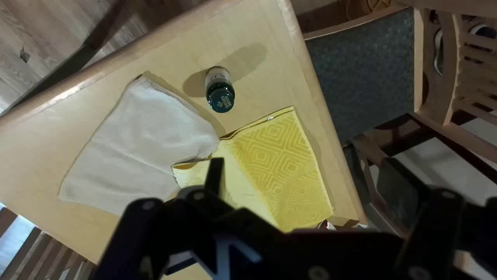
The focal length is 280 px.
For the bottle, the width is 4.6 centimeters.
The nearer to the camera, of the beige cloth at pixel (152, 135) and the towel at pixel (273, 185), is the beige cloth.
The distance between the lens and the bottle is 45.9 centimeters.
